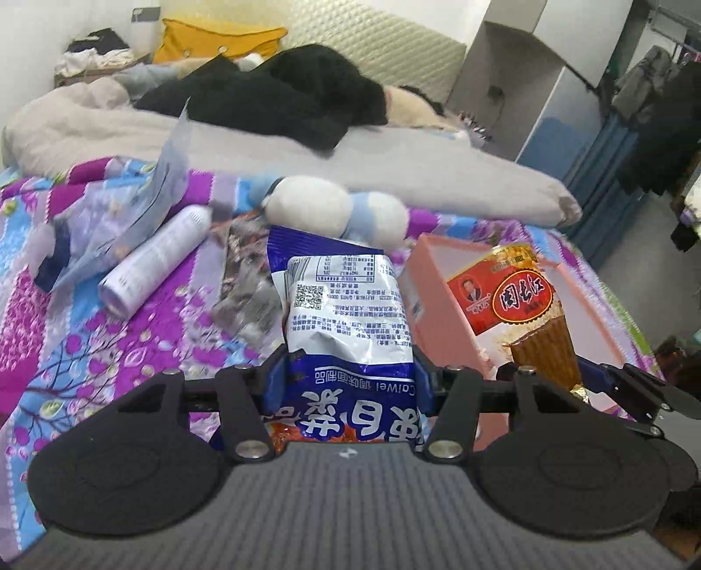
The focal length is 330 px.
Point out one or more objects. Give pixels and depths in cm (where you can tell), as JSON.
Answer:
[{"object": "dark clear packet", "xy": [250, 281]}, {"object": "pink box", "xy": [432, 281], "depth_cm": 40.8}, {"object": "grey quilt", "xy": [394, 162], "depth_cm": 77.7}, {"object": "purple flowered bedspread", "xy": [88, 333], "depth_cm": 28.8}, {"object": "white tube", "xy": [154, 263], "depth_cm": 35.4}]

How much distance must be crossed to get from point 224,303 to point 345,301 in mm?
280

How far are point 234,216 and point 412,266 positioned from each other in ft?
0.953

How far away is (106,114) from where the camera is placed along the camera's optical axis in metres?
0.510

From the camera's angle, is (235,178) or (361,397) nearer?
(361,397)

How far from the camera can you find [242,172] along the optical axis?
549 mm

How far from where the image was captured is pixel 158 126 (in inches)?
21.71

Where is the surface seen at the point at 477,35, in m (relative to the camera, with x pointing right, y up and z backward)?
(0.822, 1.543, -1.576)

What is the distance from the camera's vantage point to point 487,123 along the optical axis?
6.625 feet

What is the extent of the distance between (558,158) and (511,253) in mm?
1873

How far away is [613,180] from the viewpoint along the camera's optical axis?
1777 mm

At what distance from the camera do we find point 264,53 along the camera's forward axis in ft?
4.307

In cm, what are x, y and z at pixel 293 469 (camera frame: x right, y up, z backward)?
(-1.1, -3.7, -5.3)

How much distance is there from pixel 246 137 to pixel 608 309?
106.3 cm

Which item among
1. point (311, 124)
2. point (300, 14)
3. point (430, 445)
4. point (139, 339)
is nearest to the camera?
point (430, 445)

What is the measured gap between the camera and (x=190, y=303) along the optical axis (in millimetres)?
383

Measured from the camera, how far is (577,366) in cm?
17.9

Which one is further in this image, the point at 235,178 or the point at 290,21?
the point at 290,21
